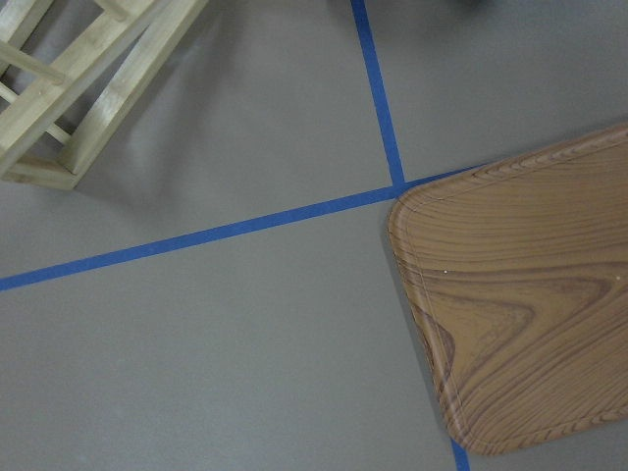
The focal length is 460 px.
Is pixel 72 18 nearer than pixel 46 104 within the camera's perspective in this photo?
No

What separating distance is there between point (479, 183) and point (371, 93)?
108mm

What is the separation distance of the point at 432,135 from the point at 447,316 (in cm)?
13.9

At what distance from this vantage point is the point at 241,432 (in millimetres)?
368

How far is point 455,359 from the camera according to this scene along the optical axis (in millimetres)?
347

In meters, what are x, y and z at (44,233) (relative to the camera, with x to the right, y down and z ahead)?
(-0.220, -0.004, 0.371)

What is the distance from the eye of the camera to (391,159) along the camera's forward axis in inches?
14.05

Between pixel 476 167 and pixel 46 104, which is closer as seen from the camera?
pixel 46 104

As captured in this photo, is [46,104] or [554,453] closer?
[46,104]

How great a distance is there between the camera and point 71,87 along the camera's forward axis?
0.28m

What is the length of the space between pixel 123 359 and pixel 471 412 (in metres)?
0.28

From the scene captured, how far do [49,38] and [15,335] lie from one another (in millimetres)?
243

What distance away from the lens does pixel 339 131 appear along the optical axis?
0.36 m

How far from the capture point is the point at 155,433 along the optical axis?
37.1cm

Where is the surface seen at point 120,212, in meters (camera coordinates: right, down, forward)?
(-0.156, -0.021, 0.368)

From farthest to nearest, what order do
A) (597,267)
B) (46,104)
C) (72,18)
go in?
(72,18) → (597,267) → (46,104)

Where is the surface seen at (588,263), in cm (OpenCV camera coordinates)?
(20.5, 1.9, 34.1)

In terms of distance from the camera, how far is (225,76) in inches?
14.21

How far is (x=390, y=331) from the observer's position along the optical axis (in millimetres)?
359

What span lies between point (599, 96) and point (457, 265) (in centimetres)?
16.8

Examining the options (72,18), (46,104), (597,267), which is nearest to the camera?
(46,104)

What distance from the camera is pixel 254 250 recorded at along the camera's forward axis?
0.36 metres

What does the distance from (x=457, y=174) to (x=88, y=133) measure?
28.4 cm
